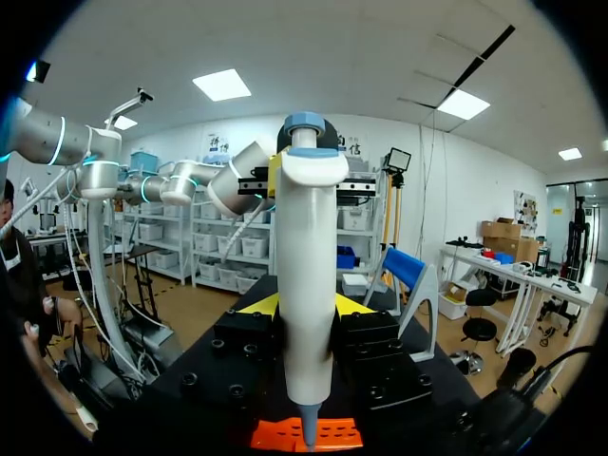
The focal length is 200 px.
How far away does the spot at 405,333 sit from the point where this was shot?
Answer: Around 52cm
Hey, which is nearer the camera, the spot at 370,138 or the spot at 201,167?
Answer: The spot at 201,167
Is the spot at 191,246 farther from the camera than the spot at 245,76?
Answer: Yep
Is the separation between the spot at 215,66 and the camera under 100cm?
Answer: Nope
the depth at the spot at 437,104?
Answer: Around 188cm
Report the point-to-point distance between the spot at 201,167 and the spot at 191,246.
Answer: Around 203cm
